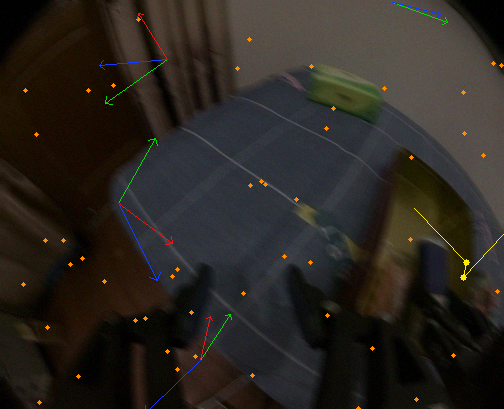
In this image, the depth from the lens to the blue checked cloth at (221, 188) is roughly 22.4 centimetres.
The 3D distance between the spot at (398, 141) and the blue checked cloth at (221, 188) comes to 34.5 centimetres.
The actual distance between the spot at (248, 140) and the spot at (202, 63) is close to 56.2 centimetres.
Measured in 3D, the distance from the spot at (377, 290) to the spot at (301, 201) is 12.8 centimetres.
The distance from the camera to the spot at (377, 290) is 14.9 centimetres.
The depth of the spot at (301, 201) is 21.2 centimetres.
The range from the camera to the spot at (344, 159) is 24.1 centimetres.
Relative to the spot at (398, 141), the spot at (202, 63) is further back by 26.4 centimetres.
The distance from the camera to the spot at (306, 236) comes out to 19.3 centimetres.
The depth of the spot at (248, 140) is 26.1 centimetres.
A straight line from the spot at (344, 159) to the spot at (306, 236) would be 13.5 centimetres long.
